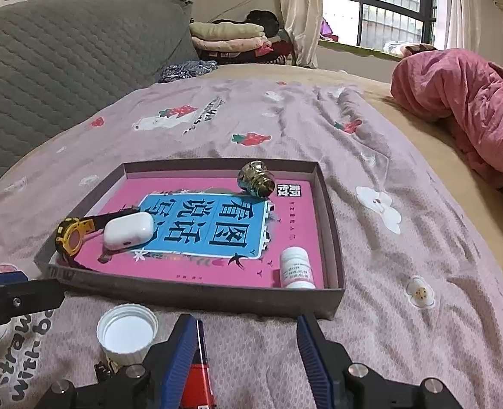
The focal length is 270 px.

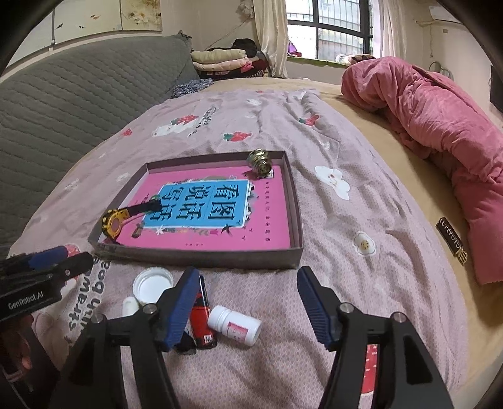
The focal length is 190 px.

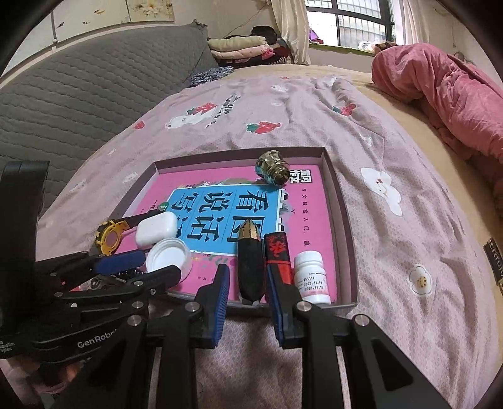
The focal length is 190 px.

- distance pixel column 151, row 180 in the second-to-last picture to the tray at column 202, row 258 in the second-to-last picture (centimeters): 25.9
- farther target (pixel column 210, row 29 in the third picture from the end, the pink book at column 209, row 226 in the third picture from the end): pixel column 210, row 29 in the third picture from the end
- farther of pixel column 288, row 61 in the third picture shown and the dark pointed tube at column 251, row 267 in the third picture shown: pixel column 288, row 61 in the third picture shown
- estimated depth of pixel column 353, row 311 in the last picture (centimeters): 13.8
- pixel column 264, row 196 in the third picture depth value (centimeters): 24.7
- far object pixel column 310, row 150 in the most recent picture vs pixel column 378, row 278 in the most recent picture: pixel column 310, row 150 in the most recent picture
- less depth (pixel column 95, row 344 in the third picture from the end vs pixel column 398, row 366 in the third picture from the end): pixel column 398, row 366 in the third picture from the end
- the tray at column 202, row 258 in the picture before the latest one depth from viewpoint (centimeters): 20.3
